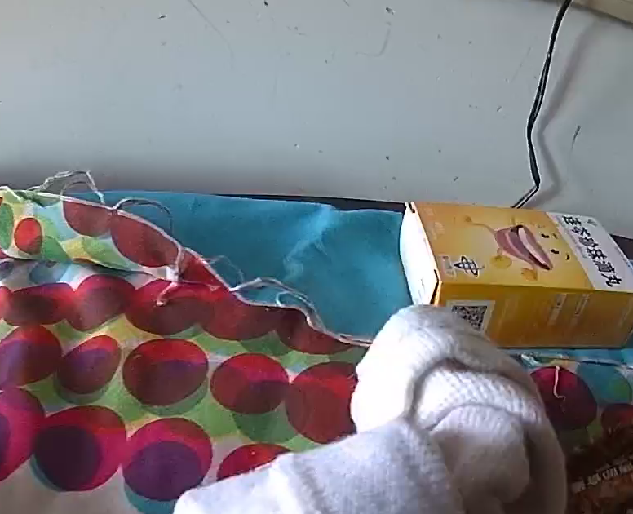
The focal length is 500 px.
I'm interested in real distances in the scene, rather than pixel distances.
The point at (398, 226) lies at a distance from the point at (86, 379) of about 14.1 cm.
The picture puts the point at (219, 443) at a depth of 13.7 cm.
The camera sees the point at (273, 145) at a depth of 25.1 cm.
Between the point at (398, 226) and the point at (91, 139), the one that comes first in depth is the point at (398, 226).
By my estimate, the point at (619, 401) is 15.0 cm from the camera.
